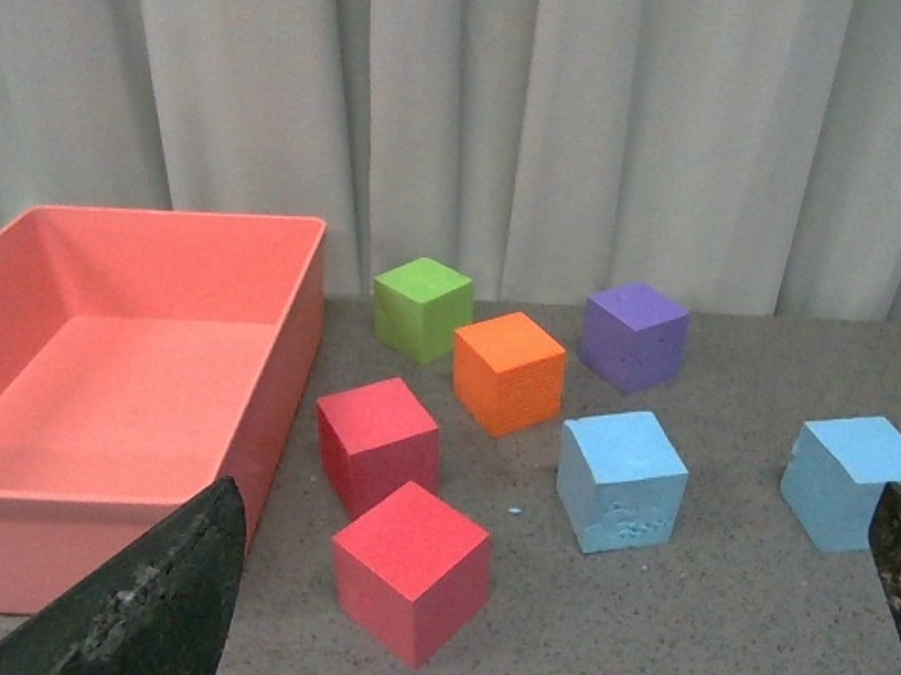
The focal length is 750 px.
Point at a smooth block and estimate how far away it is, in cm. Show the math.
Pixel: (410, 561)
Endpoints: (357, 621), (464, 515)
Size in the image = sqrt((464 - 357)**2 + (621 - 515)**2) = 151 px
True size ~ 8.1 cm
Distance = focal length * true size / size in the image = 750 * 8.1 / 151 = 40.2 cm
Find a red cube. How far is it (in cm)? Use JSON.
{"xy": [380, 439], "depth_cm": 45.3}
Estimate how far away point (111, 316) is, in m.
0.660
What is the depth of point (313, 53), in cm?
59.9
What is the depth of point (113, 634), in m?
0.070
